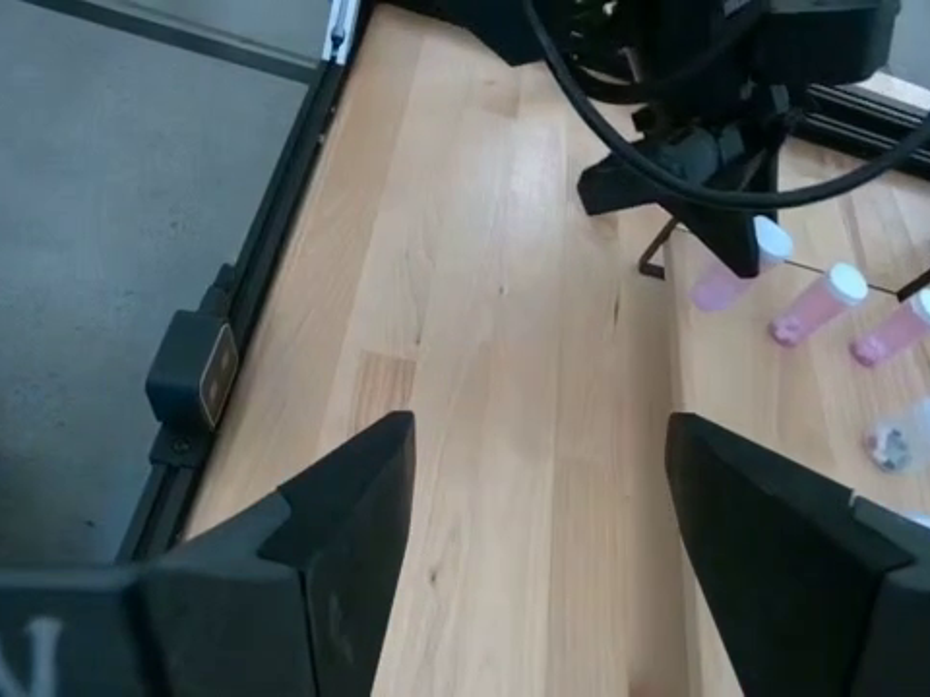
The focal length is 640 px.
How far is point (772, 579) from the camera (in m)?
0.08
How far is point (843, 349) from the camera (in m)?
0.45
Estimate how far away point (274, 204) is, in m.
0.43
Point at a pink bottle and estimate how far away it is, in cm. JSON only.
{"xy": [837, 291], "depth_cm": 38.3}
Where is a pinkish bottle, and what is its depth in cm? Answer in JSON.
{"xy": [721, 287], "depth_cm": 41.5}
